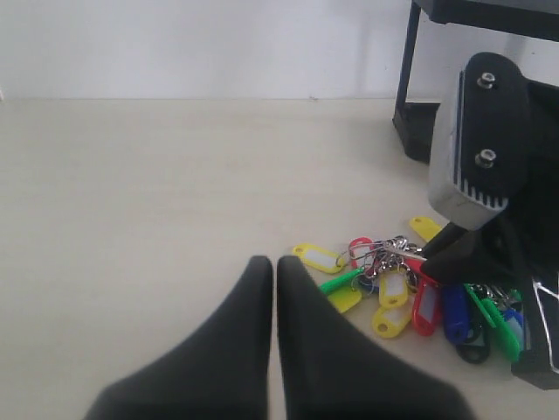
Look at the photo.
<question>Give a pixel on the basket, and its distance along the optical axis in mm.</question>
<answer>I don't see any basket in this image.</answer>
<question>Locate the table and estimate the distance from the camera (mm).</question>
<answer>(132, 220), 439 millimetres</answer>
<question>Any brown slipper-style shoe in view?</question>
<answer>Nope</answer>
